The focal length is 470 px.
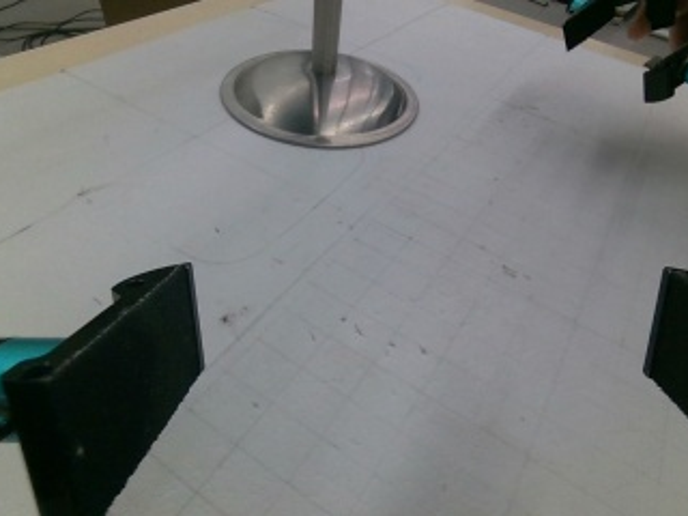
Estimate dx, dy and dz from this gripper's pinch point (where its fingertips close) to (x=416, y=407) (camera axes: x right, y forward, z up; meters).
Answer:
(0.012, 0.075, -0.053)

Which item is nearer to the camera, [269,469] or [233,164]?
[269,469]

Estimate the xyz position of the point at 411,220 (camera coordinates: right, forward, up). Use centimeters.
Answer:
(3.9, 26.8, 2.2)

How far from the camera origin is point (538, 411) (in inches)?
7.47

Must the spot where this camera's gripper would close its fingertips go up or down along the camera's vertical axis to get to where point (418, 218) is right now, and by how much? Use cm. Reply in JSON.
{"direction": "up", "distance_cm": 3.1}

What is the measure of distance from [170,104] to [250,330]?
0.199 m

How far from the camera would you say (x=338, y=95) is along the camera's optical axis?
348mm

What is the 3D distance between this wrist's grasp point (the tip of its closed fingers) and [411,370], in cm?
9.7

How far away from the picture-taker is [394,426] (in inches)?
7.13

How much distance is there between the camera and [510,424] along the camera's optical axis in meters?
0.185

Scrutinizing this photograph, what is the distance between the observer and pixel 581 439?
183mm

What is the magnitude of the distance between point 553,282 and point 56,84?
347 millimetres

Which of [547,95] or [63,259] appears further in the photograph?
[547,95]

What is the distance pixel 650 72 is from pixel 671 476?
21.2 cm

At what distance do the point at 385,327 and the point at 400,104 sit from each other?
206 millimetres

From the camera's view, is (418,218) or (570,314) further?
(418,218)

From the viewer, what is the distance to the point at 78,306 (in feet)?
0.686

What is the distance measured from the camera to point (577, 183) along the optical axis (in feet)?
1.012

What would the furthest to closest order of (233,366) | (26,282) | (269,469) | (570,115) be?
(570,115)
(26,282)
(233,366)
(269,469)

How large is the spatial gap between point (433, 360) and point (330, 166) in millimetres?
146

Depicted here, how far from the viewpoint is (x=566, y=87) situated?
0.416 meters

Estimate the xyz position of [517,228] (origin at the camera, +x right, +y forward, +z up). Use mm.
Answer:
(103, 270, 17)

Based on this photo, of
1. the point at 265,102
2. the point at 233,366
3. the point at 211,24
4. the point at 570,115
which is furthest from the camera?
the point at 211,24

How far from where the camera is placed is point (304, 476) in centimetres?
16.6

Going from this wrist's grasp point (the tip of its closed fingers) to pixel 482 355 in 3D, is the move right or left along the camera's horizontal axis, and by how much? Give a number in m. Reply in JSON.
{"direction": "right", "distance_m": 0.045}

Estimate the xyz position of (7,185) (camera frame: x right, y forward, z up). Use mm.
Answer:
(-177, 258, 38)

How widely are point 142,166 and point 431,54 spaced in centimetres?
28.6
